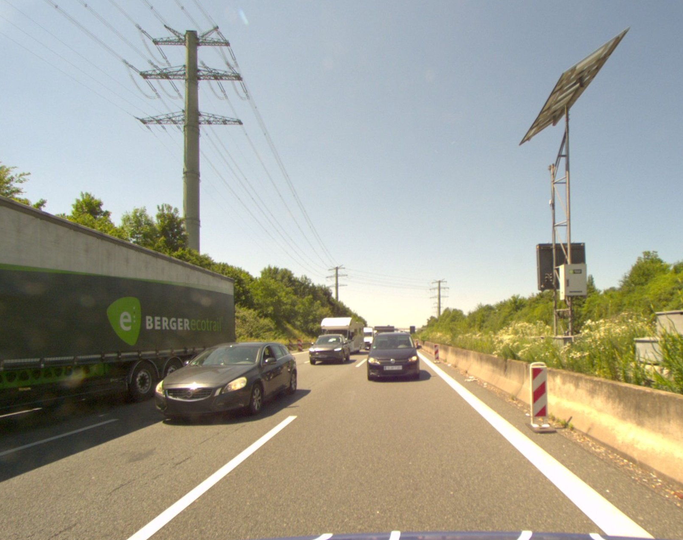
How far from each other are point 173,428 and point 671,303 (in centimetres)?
4317

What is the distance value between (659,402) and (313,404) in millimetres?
7190

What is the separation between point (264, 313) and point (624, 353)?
2148 inches

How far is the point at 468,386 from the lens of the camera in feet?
35.6

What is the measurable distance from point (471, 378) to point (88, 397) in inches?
416

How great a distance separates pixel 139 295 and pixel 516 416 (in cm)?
930

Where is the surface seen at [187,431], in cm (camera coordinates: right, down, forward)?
(-275, 295, 712)

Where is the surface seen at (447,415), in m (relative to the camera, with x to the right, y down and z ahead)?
(2.14, 2.89, 7.21)

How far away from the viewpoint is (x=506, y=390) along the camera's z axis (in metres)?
8.62

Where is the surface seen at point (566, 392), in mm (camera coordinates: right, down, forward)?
(3618, 1921, 5544)

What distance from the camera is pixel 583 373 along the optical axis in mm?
5247

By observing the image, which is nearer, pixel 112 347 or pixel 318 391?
pixel 112 347

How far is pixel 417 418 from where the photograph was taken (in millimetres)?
7051

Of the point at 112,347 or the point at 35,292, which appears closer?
the point at 35,292

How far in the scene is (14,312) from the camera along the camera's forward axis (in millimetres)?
7218

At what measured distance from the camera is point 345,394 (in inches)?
415

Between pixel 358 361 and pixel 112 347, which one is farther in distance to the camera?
pixel 358 361

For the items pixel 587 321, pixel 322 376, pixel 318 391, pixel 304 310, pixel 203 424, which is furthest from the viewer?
pixel 304 310

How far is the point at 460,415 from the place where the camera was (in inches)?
277

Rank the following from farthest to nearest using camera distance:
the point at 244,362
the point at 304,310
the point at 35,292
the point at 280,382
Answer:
1. the point at 304,310
2. the point at 244,362
3. the point at 280,382
4. the point at 35,292

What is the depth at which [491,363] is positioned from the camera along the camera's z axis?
10.7 m

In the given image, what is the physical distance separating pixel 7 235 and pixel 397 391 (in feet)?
28.4

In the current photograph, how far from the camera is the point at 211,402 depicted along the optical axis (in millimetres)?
6955
